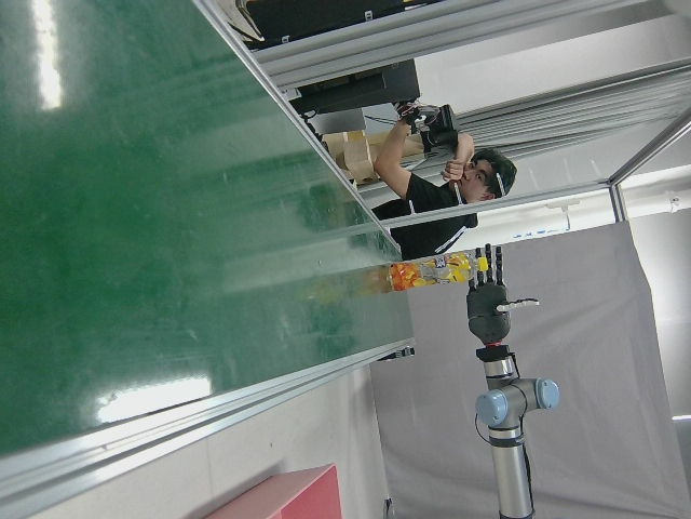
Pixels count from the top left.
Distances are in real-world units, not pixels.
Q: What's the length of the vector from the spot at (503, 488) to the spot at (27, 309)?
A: Straight line: 122 cm.
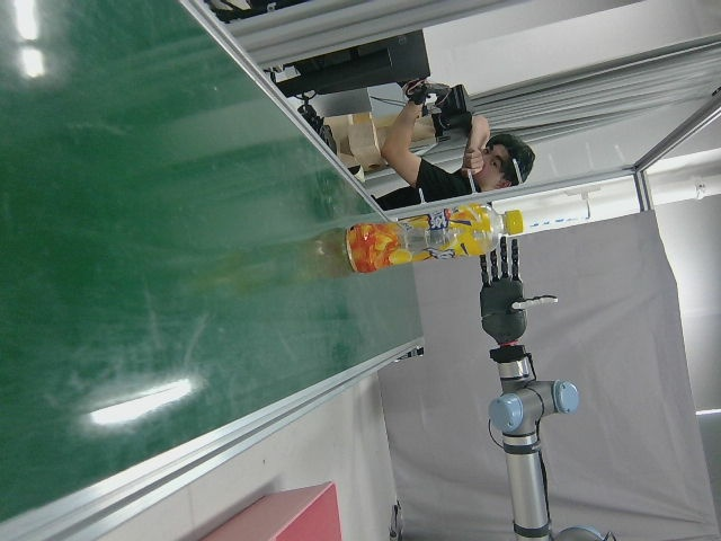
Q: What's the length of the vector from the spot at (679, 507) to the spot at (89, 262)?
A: Straight line: 176 cm.
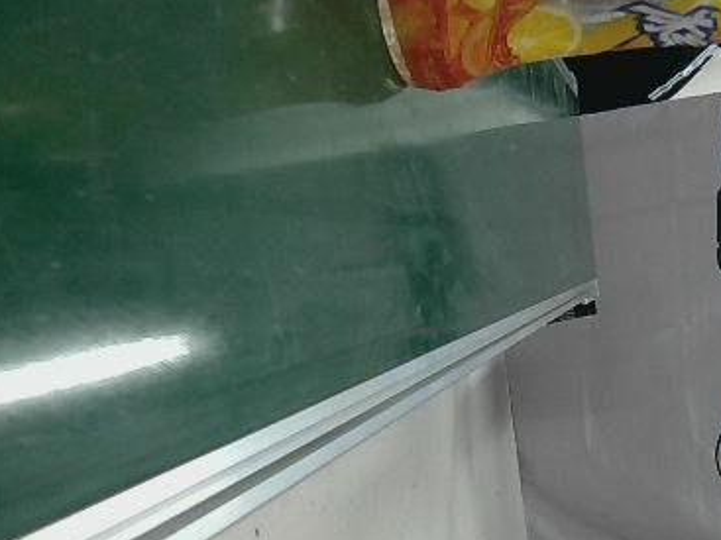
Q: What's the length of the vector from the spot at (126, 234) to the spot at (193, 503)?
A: Straight line: 6 cm.
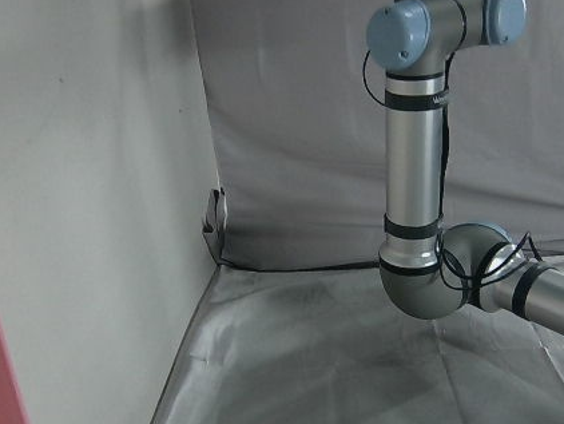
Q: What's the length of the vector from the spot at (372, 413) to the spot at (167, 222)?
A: Straight line: 45 cm.
